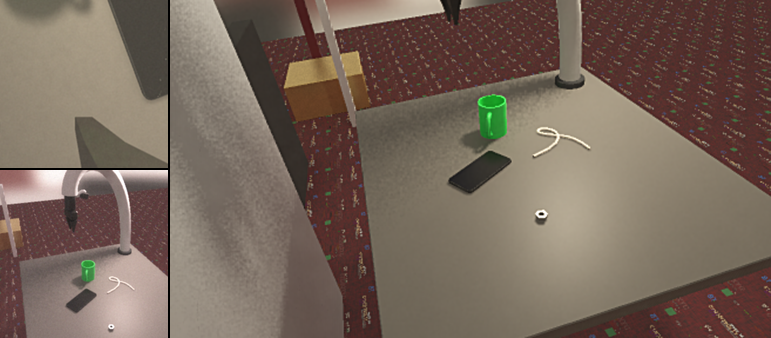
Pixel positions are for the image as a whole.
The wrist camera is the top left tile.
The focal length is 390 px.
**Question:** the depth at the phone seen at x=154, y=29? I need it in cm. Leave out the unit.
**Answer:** 43.6

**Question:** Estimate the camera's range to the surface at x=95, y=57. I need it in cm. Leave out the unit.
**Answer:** 44.7

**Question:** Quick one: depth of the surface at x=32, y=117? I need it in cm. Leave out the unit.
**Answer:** 46.1

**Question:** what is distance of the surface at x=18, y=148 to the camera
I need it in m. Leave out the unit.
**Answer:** 0.472

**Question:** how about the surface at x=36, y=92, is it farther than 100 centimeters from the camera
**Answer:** Nope.

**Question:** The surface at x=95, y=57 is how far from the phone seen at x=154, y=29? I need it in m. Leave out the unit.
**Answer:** 0.071

